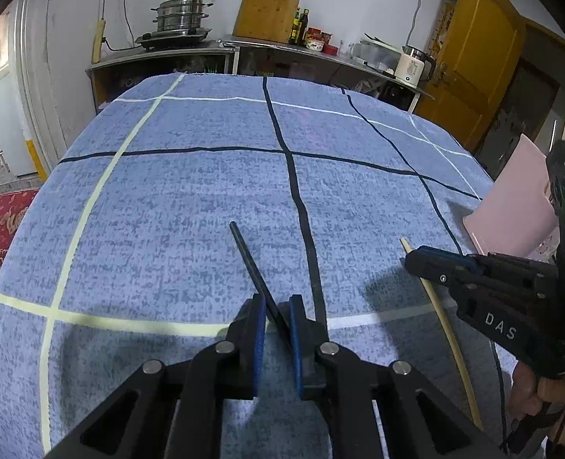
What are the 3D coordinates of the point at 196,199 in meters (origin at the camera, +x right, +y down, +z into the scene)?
(-0.061, -0.022, 0.161)

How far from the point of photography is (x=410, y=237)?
183mm

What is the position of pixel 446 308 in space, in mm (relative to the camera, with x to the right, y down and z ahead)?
(127, 59, 144)

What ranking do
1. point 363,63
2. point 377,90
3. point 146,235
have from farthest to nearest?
point 377,90 > point 363,63 > point 146,235

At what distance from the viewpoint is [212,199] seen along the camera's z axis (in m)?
0.163

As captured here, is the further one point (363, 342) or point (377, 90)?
point (377, 90)

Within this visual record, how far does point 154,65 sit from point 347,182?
1.223 m

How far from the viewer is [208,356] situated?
0.230 feet

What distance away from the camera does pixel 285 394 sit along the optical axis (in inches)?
3.73

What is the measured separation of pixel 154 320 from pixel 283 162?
165 millimetres

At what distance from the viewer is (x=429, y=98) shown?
1.025m

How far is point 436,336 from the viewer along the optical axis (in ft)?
0.418

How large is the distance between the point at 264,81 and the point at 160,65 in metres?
0.922

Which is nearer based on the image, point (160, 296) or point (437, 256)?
point (160, 296)

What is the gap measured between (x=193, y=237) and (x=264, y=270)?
0.160 feet

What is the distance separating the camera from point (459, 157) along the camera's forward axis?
0.393m

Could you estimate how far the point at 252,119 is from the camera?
0.850ft

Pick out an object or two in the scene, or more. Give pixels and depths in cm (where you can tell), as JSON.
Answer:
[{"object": "blue checked tablecloth", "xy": [187, 207], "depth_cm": 15.4}, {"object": "black chopstick", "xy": [246, 254], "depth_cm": 14.1}, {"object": "kettle", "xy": [412, 67], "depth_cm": 90.1}, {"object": "wooden chopstick", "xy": [439, 315], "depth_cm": 13.9}, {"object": "steamer pot", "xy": [179, 17]}]
